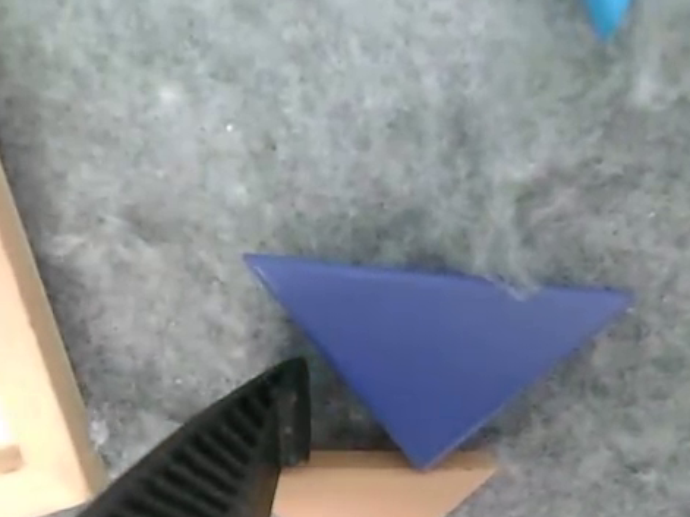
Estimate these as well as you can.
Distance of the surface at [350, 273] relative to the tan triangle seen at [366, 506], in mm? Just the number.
42
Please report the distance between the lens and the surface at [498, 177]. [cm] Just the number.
11.6
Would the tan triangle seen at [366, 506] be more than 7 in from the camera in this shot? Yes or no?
no
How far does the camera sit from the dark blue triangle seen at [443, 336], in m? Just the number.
0.111
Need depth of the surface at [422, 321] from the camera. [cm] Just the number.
11.1
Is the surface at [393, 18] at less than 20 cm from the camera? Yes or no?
yes
